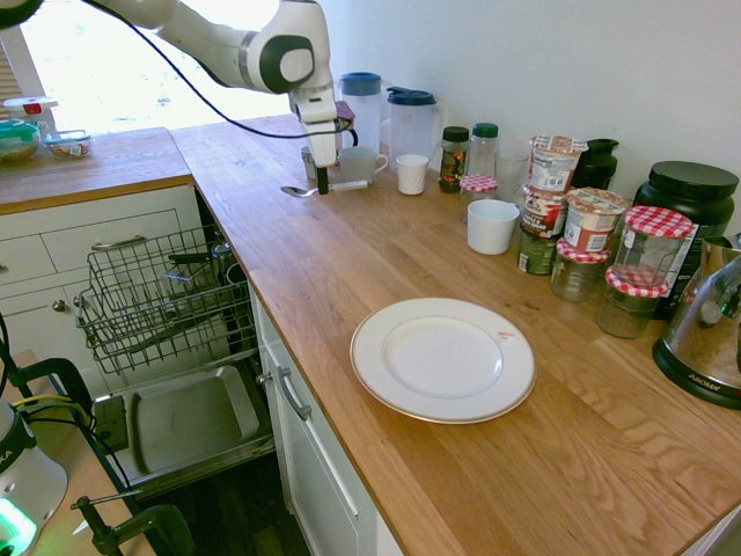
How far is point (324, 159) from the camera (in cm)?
80.1
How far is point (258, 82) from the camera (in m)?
0.701
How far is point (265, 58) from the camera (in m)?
0.673
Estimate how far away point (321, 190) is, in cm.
93.7
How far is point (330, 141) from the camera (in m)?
0.788
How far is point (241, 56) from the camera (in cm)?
69.1
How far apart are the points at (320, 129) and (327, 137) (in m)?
0.018
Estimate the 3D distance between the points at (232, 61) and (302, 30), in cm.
12.3
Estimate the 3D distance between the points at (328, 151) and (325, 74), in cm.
13.1
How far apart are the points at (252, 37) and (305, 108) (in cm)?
13.2
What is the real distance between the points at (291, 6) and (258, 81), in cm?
12.9
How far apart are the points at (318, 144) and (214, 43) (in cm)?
22.2
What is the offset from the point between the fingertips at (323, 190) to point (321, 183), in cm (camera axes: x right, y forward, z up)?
-0.2, -2.4, 1.0
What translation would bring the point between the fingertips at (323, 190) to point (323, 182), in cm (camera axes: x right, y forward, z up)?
0.3, -2.5, 1.2
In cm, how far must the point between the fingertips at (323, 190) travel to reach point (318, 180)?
3.6
